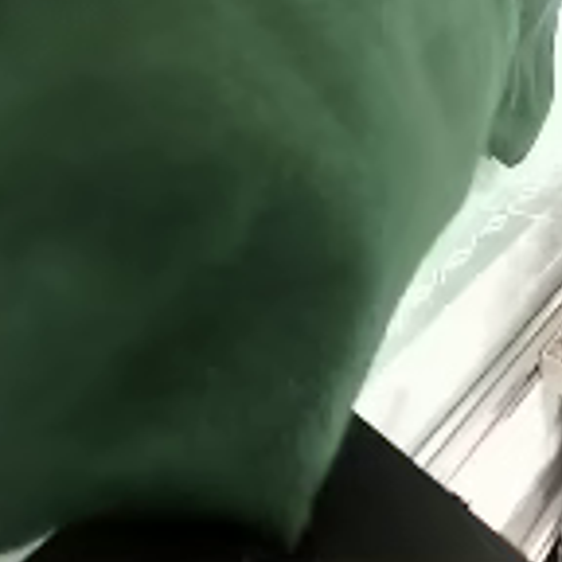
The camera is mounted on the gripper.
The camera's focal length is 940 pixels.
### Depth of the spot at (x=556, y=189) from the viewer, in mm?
453

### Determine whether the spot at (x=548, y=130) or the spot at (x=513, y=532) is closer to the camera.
spot at (x=548, y=130)

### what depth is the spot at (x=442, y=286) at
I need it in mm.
388

